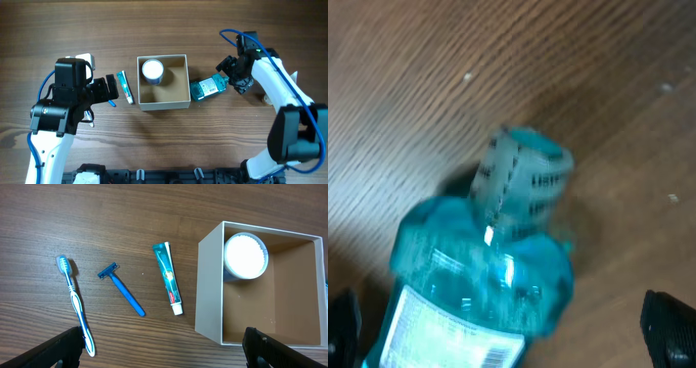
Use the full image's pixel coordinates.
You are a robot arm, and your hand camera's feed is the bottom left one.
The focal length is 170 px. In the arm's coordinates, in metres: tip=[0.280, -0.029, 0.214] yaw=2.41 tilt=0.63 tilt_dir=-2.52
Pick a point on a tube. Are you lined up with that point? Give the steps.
Tube: at (168, 279)
Spot straight below the gripper: (145, 312)
Gap right in the image ≈ 0.041 m
Gap up in the image ≈ 0.062 m
Image right, in the arm's axes = (cos(yaw), sin(yaw)) = (cos(2.41), sin(2.41)) = (-0.744, 0.668)
Image up, in the arm's axes = (-sin(yaw), cos(yaw)) = (-0.668, -0.744)
Move = gap right · image right + gap up · image up = 0.041 · (-0.744, 0.668) + 0.062 · (-0.668, -0.744) = (-0.072, -0.019) m
New position = tip + move = (0.280, -0.029) + (-0.072, -0.019) = (0.208, -0.048) m
Distance to move = √((-0.072)² + (-0.019)²) = 0.074 m
Lined up (within 0.02 m)? 0.074 ≥ 0.02, so no
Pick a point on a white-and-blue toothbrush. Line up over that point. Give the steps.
White-and-blue toothbrush: at (76, 304)
Spot straight below the gripper: (145, 312)
Gap right in the image ≈ -0.122 m
Gap up in the image ≈ 0.014 m
Image right, in the arm's axes = (cos(yaw), sin(yaw)) = (cos(2.41), sin(2.41)) = (-0.744, 0.668)
Image up, in the arm's axes = (-sin(yaw), cos(yaw)) = (-0.668, -0.744)
Move = gap right · image right + gap up · image up = -0.122 · (-0.744, 0.668) + 0.014 · (-0.668, -0.744) = (0.081, -0.092) m
New position = tip + move = (0.280, -0.029) + (0.081, -0.092) = (0.361, -0.121) m
Distance to move = √(0.081² + (-0.092)²) = 0.123 m
Lined up before the move (within 0.02 m)? 0.123 ≥ 0.02, so no
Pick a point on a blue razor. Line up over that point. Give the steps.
Blue razor: at (121, 289)
Spot straight below the gripper: (145, 312)
Gap right in the image ≈ -0.044 m
Gap up in the image ≈ 0.041 m
Image right, in the arm's axes = (cos(yaw), sin(yaw)) = (cos(2.41), sin(2.41)) = (-0.744, 0.668)
Image up, in the arm's axes = (-sin(yaw), cos(yaw)) = (-0.668, -0.744)
Move = gap right · image right + gap up · image up = -0.044 · (-0.744, 0.668) + 0.041 · (-0.668, -0.744) = (0.005, -0.060) m
New position = tip + move = (0.280, -0.029) + (0.005, -0.060) = (0.285, -0.089) m
Distance to move = √(0.005² + (-0.060)²) = 0.060 m
Lined up before the move (within 0.02 m)? 0.060 ≥ 0.02, so no
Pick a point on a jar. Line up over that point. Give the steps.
Jar: at (246, 255)
Spot straight below the gripper: (145, 312)
Gap right in the image ≈ 0.163 m
Gap up in the image ≈ 0.098 m
Image right, in the arm's axes = (cos(yaw), sin(yaw)) = (cos(2.41), sin(2.41)) = (-0.744, 0.668)
Image up, in the arm's axes = (-sin(yaw), cos(yaw)) = (-0.668, -0.744)
Move = gap right · image right + gap up · image up = 0.163 · (-0.744, 0.668) + 0.098 · (-0.668, -0.744) = (-0.187, 0.036) m
New position = tip + move = (0.280, -0.029) + (-0.187, 0.036) = (0.093, 0.007) m
Distance to move = √((-0.187)² + 0.036²) = 0.190 m
Lined up before the move (within 0.02 m)? 0.190 ≥ 0.02, so no
